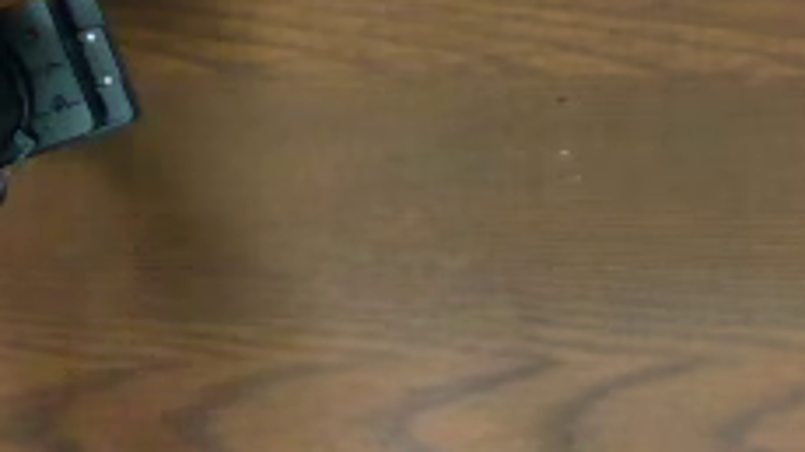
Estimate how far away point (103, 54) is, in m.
0.73
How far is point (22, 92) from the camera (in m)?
0.71
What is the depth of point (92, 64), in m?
0.74
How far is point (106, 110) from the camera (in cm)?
73.8
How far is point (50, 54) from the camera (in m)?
0.72
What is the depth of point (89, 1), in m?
0.74
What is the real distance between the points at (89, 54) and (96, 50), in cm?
0.4
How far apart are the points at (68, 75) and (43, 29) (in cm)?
2.3
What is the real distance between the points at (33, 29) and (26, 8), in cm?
1.0
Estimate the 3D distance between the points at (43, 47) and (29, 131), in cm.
3.9
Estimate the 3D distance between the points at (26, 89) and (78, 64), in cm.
3.0
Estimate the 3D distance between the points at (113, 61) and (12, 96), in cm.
5.4
